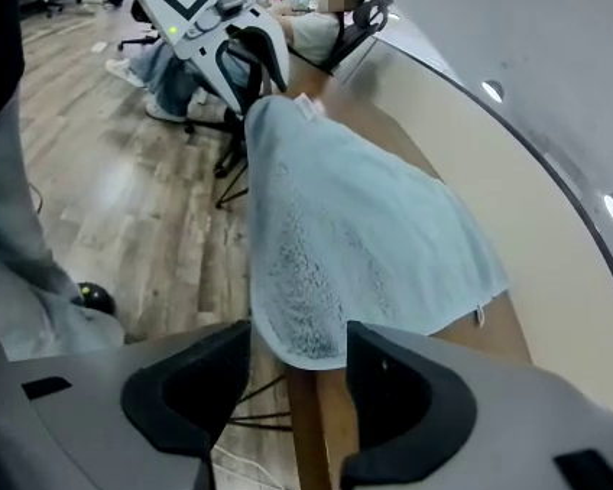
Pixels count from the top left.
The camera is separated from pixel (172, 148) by 90.8 cm.
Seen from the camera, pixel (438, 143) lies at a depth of 62.8 cm.
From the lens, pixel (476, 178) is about 52.8 cm away.
